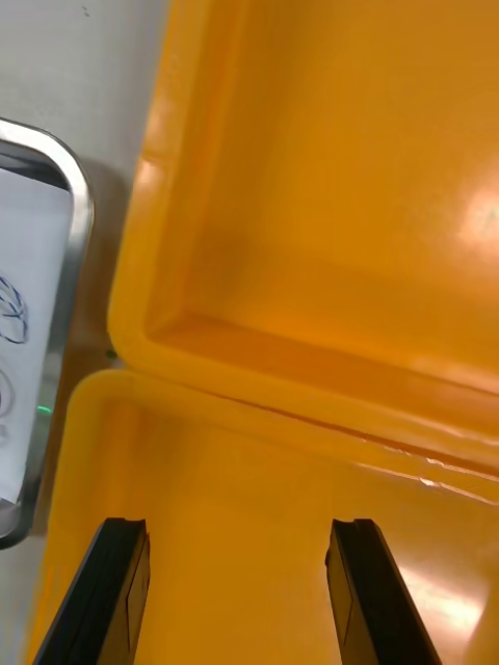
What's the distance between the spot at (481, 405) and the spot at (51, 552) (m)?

Roughly 0.24 m.

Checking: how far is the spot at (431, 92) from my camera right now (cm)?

Approximately 21 cm.

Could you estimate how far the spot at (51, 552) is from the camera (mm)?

Roughly 213 mm.

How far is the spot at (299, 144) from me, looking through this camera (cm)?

I'd estimate 22 cm.

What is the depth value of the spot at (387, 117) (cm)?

Depth: 22 cm.

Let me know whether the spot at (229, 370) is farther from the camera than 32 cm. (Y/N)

N

